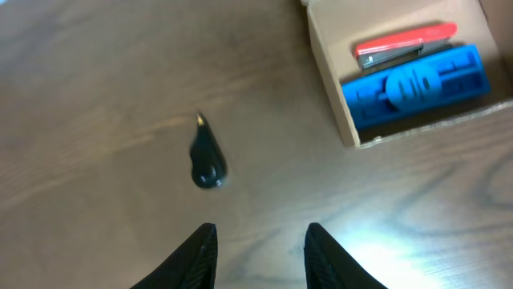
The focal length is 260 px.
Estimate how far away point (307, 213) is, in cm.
32.3
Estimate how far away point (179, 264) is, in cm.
6.3
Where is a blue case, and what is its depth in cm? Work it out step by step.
Position in the image: (441, 79)
Edge pixels: (408, 62), (423, 111)
Size in pixels = √((423 − 408)² + (111 − 62)²) = 51 px
True size ≈ 5.4 cm
Distance from the camera = focal length × true size ÷ size in pixels = 260 × 5.4 ÷ 51 = 27.5 cm
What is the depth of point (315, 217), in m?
0.32
